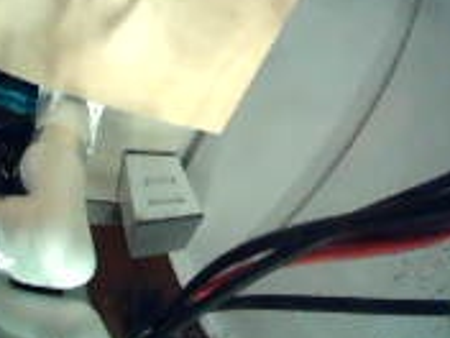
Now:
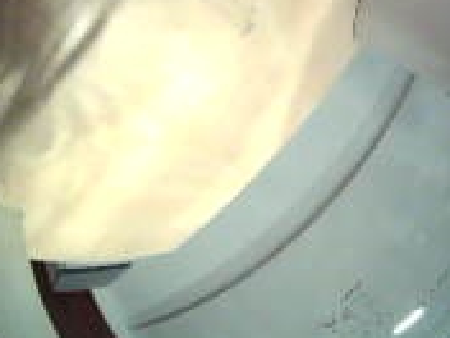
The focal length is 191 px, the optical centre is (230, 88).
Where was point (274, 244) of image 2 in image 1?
[333, 158]
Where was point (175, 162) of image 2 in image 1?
[195, 6]
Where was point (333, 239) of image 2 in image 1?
[389, 142]
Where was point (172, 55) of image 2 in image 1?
out of view
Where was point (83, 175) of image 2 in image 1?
[149, 7]
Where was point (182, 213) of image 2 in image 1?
[216, 66]
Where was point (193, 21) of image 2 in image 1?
out of view
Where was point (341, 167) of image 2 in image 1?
[381, 69]
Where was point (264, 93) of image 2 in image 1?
out of view
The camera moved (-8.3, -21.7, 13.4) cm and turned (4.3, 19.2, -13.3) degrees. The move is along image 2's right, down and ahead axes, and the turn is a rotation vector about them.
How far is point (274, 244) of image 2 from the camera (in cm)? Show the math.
In image 1: (333, 158)
Lens distortion: too large to triangulate
Estimated depth ≈ 61.2 cm
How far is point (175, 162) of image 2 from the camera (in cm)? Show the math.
In image 1: (195, 6)
Lens distortion: too large to triangulate
Estimated depth ≈ 17.0 cm
